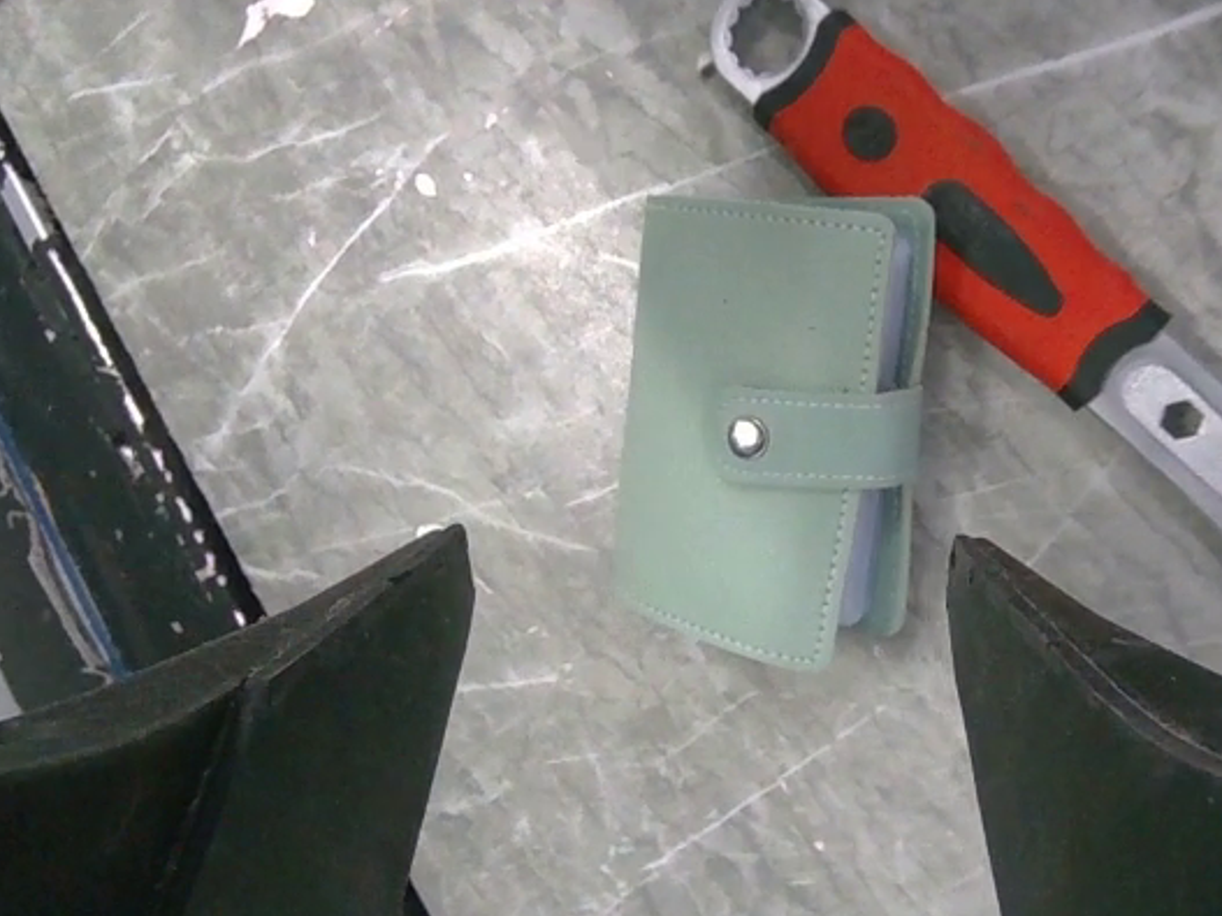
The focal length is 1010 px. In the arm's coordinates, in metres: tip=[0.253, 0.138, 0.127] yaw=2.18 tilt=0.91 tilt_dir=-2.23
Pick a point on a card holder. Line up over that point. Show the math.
Card holder: pixel (787, 286)
Spot straight below the gripper: (846, 511)
Offset right in the picture: about -0.014 m
Offset up in the picture: about 0.051 m
Picture right, in the arm's axes = (cos(yaw), sin(yaw)) = (cos(2.18), sin(2.18)) = (-0.572, 0.820)
Picture up, in the arm's axes = (-sin(yaw), cos(yaw)) = (-0.820, -0.572)
Move = offset right * picture right + offset up * picture up = -0.014 * (-0.572, 0.820) + 0.051 * (-0.820, -0.572) = (-0.034, -0.041) m
Goal = tip + move = (0.253, 0.138) + (-0.034, -0.041) = (0.219, 0.097) m
Length of the move = sqrt((-0.034)^2 + (-0.041)^2) = 0.053 m
Lined up before the move (within 0.02 m)? 0.053 >= 0.02, so no
